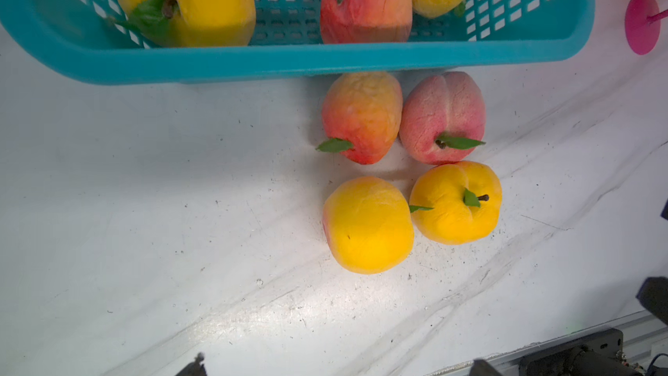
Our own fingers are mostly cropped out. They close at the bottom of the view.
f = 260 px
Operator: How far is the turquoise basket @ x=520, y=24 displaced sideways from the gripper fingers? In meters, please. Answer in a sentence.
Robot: The sideways correction needed to align the end effector with the turquoise basket @ x=520, y=24 is 0.17 m to the right.
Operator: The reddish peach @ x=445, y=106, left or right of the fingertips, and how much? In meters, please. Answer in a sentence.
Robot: The side offset from the fingertips to the reddish peach @ x=445, y=106 works out to 0.09 m to the right.
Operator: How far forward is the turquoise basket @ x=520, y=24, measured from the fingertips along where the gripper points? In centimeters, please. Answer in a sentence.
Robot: The forward offset of the turquoise basket @ x=520, y=24 from the gripper's fingertips along the gripper's axis is 21 cm.
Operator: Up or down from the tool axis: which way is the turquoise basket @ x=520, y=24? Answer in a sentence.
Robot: In the end effector's frame, pointing straight at the turquoise basket @ x=520, y=24 requires the gripper to move up.
